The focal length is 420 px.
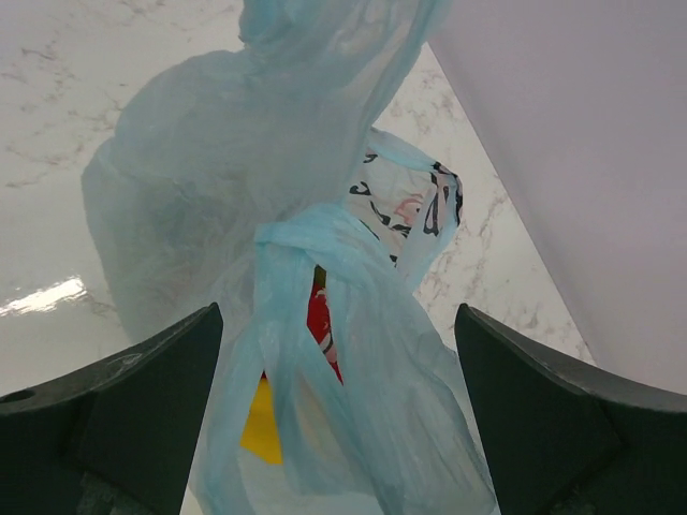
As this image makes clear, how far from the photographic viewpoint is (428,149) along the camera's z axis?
57.4cm

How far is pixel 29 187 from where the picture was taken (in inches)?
13.30

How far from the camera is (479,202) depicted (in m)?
0.596

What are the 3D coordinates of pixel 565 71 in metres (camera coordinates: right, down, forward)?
(0.282, -0.236, 0.524)

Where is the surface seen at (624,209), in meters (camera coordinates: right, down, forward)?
(0.365, -0.063, 0.537)

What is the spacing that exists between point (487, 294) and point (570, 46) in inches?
12.75

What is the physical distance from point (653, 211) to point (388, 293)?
530mm

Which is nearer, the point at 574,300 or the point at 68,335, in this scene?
the point at 68,335

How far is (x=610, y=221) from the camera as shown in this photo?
556 mm

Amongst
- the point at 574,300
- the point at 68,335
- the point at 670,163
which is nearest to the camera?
the point at 68,335

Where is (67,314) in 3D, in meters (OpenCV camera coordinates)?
(-0.217, 0.045, 0.329)

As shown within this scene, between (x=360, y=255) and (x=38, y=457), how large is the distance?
103 millimetres

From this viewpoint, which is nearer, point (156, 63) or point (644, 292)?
point (156, 63)

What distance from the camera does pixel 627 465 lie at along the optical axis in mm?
61

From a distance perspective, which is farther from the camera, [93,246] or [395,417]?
[93,246]

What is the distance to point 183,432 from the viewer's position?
0.115m

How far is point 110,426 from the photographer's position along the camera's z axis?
80mm

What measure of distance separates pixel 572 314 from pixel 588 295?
3.9 cm

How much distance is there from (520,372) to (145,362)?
0.283 ft

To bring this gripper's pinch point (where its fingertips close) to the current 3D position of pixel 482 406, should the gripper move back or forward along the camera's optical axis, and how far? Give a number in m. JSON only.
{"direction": "back", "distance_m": 0.024}

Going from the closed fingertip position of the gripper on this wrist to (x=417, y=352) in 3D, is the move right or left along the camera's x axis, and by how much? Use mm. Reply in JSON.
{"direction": "right", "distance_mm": 27}

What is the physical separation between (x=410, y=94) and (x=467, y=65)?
0.112m

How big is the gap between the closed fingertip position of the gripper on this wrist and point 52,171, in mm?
327

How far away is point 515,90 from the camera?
1.903 feet

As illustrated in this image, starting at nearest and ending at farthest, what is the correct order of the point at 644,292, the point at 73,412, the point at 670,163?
the point at 73,412 < the point at 670,163 < the point at 644,292

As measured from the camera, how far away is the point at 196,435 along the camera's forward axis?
12.6 cm

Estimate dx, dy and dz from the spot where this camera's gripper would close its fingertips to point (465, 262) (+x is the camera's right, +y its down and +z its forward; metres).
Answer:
(0.165, -0.016, 0.404)
